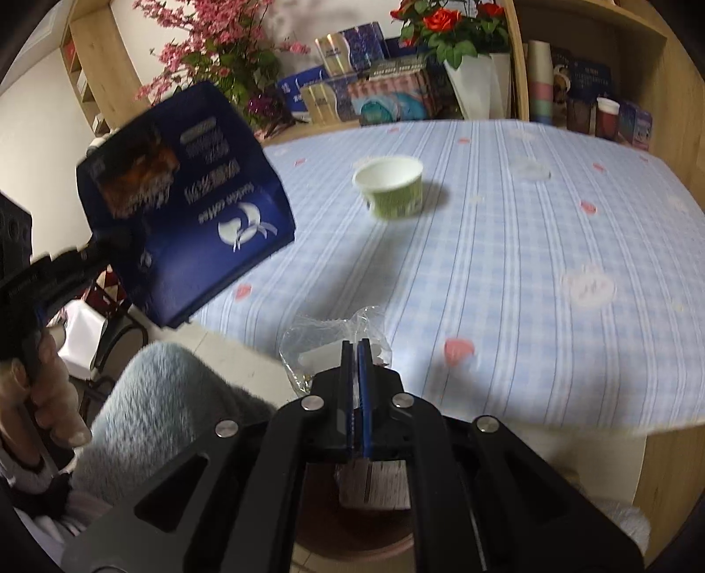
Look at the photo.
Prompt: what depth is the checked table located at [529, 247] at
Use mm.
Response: 237

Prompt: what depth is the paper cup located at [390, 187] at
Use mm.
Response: 280

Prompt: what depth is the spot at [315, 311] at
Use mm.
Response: 265

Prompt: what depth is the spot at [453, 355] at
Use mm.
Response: 195

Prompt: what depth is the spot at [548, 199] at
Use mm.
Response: 272

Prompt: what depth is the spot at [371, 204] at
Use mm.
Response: 314

